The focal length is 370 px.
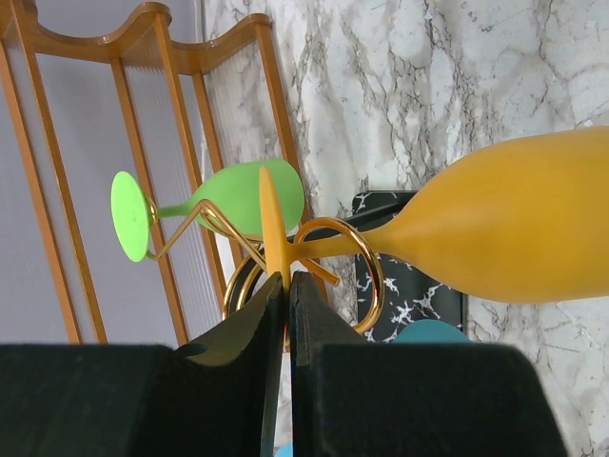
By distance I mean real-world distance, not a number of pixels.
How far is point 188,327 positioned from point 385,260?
31.0 centimetres

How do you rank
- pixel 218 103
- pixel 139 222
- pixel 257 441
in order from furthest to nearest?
1. pixel 218 103
2. pixel 139 222
3. pixel 257 441

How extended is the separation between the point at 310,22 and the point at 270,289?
0.479 metres

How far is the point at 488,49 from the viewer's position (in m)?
0.369

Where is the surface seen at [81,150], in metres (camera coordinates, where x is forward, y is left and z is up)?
(0.511, 0.313, 0.114)

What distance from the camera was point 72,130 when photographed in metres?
0.502

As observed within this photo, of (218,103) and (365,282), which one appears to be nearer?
(365,282)

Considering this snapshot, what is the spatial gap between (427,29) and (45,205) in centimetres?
48.2

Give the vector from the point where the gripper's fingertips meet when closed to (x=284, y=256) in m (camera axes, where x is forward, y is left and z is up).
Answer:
(0.001, 0.002, 0.009)

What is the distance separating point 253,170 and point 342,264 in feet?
0.727

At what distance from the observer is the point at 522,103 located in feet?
1.178

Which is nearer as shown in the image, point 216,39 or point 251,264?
point 251,264

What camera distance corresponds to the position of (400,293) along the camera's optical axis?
0.463 metres

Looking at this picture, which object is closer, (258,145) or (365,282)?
(365,282)

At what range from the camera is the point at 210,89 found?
0.644m

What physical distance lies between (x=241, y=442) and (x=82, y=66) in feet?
1.996

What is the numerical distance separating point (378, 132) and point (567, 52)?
20.0 centimetres

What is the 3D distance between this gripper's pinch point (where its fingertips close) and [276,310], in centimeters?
3.5

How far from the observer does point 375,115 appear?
1.510 feet

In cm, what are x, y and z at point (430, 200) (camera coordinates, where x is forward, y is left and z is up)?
(16.8, -5.5, 1.5)

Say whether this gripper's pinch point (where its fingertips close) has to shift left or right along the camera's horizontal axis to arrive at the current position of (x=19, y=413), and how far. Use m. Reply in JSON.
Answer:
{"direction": "left", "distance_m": 0.016}

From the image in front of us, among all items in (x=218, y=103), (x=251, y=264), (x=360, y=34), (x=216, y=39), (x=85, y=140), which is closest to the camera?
(x=251, y=264)

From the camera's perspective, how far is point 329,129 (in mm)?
507

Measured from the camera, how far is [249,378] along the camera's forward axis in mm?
69

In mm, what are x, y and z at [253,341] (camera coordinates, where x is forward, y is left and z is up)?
(80, 12, -23)

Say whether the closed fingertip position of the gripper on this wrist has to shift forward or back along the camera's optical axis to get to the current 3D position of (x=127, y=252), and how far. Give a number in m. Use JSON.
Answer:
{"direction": "forward", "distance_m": 0.170}

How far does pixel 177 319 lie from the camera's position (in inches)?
21.66
